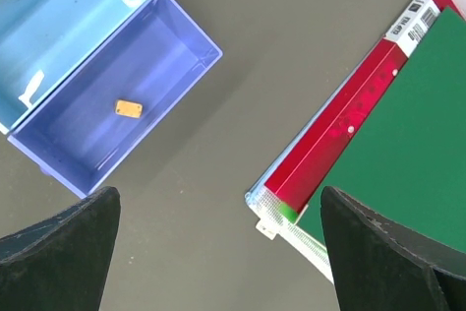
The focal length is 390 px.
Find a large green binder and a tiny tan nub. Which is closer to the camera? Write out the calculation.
Large green binder: pixel (443, 158), depth ≈ 44.5 cm
Tiny tan nub: pixel (125, 108), depth ≈ 34.3 cm
Depths: 34.3 < 44.5
Closer to the camera: tiny tan nub
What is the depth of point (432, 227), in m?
0.441
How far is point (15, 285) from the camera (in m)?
0.075
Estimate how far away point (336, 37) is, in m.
0.436
